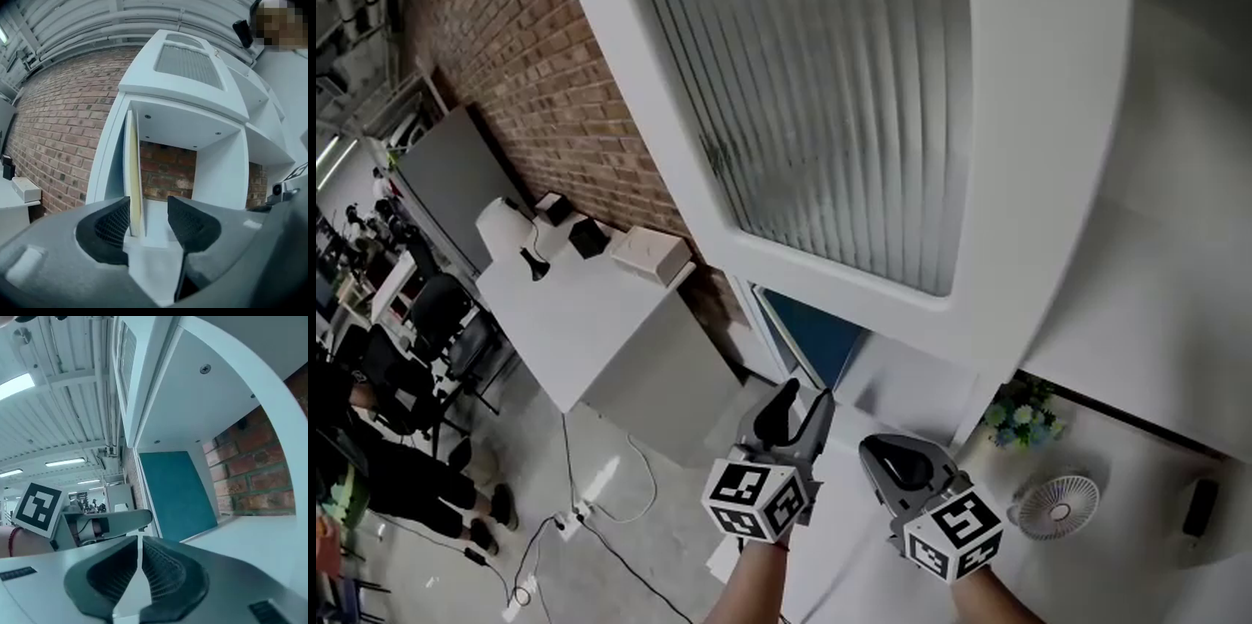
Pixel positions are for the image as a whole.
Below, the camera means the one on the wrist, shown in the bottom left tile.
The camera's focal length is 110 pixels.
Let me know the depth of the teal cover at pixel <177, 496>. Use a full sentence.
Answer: Seen from the camera, the teal cover at pixel <177, 496> lies at a depth of 24.1cm.
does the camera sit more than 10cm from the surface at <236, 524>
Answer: yes
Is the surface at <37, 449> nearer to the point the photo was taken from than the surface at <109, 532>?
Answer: no
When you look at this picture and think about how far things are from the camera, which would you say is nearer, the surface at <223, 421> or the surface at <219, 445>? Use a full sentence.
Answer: Comparing how far the surface at <223, 421> and the surface at <219, 445> are from the camera, the nearer is the surface at <223, 421>.
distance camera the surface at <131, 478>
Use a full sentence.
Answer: The estimated depth of the surface at <131, 478> from the camera is 227.1cm.
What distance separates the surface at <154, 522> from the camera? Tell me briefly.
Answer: The depth at the surface at <154, 522> is 24.9cm.
